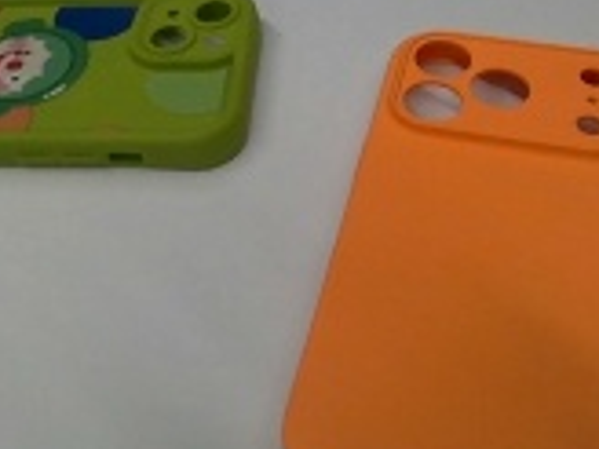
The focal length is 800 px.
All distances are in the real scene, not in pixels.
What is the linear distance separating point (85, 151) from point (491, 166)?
0.117 metres

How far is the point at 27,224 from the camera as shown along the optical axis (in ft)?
0.752

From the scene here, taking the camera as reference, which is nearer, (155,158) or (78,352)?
(78,352)

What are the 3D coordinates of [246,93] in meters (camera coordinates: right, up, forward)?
(-0.017, 0.041, 0.246)

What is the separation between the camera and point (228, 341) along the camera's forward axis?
0.663ft

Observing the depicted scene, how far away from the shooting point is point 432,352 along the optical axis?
0.186 metres

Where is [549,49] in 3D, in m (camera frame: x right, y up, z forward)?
(0.075, 0.053, 0.247)

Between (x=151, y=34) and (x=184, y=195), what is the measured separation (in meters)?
0.063

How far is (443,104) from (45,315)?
0.129m

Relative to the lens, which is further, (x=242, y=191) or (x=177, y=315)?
(x=242, y=191)

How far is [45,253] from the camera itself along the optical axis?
22.3cm

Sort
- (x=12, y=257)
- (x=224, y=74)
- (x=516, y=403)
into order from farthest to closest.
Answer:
(x=224, y=74)
(x=12, y=257)
(x=516, y=403)

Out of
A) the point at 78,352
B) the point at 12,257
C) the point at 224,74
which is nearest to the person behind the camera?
the point at 78,352

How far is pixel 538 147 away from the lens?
8.75 inches

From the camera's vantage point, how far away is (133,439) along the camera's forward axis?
18.6 cm

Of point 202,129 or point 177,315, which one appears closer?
point 177,315

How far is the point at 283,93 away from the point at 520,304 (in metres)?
0.108

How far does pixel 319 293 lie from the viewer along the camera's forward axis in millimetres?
198

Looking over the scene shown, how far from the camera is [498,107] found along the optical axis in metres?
0.232

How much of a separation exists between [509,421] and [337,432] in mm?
37

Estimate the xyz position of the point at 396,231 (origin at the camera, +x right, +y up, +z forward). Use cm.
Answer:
(2.5, -0.2, 20.8)

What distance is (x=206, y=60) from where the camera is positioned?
250 mm
